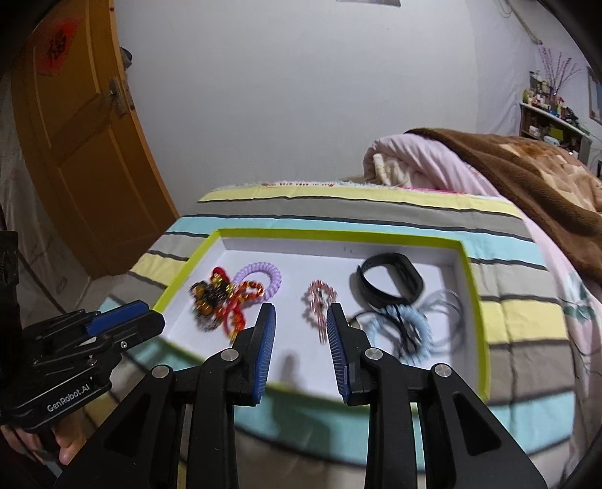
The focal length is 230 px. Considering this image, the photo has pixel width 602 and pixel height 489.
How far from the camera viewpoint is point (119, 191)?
0.83 meters

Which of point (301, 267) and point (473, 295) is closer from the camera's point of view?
point (473, 295)

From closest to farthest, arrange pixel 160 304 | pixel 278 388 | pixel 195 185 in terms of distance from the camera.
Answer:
pixel 278 388 → pixel 160 304 → pixel 195 185

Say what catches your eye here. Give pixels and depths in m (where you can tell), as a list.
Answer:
- purple coil hair tie (260, 272)
- orange door (75, 151)
- black wristband (388, 282): 0.205 m

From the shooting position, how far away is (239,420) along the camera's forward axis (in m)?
0.14

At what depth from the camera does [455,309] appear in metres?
0.17

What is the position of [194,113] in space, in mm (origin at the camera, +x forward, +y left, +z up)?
(967, 546, 729)

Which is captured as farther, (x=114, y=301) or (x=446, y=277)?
(x=114, y=301)

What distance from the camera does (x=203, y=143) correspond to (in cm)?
108.8

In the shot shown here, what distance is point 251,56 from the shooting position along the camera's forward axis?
0.81 metres

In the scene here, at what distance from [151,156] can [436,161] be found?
3.303 feet

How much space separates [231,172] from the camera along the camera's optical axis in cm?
122.0

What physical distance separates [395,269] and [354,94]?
1182 millimetres

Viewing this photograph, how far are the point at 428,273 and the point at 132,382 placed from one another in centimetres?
31.8

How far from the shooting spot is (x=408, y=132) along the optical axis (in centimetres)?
56.8

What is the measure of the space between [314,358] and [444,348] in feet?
0.34

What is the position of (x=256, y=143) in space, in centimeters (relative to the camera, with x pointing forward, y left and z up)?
(112.8, 22.9, 58.6)

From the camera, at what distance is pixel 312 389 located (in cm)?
14.6
